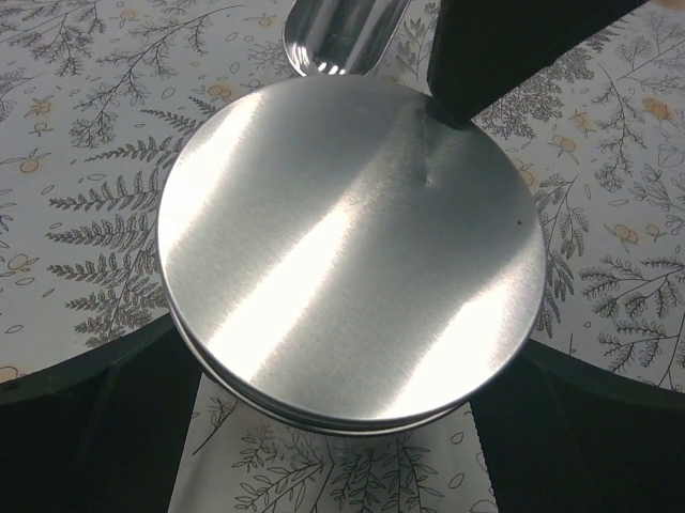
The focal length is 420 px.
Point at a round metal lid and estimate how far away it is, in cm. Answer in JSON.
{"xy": [353, 246], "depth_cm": 8.5}
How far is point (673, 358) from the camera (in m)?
0.20
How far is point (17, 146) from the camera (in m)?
0.21
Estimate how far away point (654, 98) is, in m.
0.30
